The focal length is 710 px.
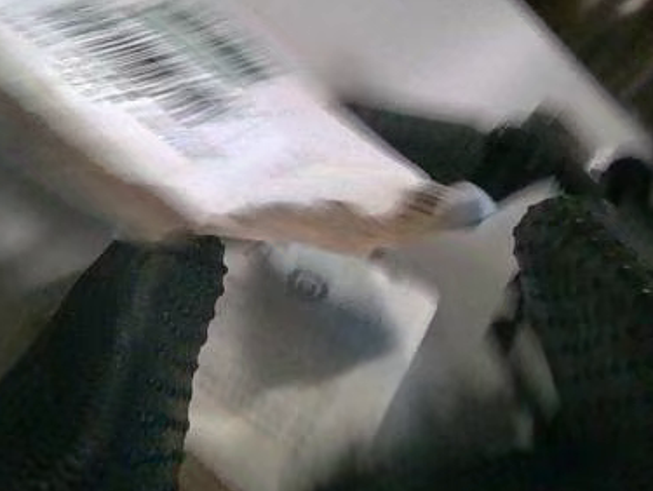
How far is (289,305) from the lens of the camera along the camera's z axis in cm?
15.9

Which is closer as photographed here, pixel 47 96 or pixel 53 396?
pixel 53 396

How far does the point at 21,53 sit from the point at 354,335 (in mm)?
95

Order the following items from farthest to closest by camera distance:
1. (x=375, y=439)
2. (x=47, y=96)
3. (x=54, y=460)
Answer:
1. (x=375, y=439)
2. (x=47, y=96)
3. (x=54, y=460)

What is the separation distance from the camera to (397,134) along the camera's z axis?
6.36 inches

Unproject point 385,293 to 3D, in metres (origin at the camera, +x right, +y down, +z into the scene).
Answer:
(0.015, 0.012, 0.183)

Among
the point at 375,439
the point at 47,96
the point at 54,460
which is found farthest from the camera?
the point at 375,439

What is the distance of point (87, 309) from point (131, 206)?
0.03 meters

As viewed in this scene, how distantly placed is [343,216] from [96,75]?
48mm

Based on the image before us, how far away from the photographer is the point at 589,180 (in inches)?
6.20

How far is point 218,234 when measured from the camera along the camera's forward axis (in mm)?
105

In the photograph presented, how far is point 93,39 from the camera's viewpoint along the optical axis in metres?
0.12

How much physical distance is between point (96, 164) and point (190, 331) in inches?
1.23

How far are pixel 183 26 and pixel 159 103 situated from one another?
0.105 feet

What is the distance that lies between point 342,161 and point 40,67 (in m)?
0.06

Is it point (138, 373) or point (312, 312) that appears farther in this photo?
point (312, 312)

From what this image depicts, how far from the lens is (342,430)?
0.488 ft

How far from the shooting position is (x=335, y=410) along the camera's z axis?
0.15 metres

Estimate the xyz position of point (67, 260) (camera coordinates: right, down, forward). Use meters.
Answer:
(-0.047, 0.003, 0.127)

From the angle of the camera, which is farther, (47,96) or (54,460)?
(47,96)

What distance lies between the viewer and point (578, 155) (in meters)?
0.16

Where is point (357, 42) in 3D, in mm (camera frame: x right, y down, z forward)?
(12, -75, 259)

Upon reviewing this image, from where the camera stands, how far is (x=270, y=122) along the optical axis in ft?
0.44
